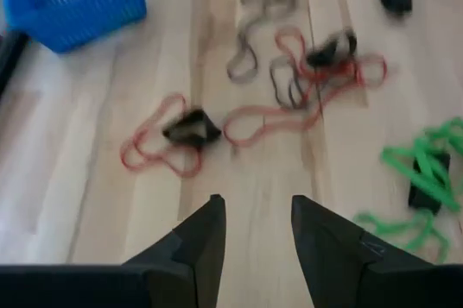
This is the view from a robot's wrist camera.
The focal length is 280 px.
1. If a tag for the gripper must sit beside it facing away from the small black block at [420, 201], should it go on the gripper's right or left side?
Left.
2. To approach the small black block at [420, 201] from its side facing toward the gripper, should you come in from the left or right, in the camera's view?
Left.
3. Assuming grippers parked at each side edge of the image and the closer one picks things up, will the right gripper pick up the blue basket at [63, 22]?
No.
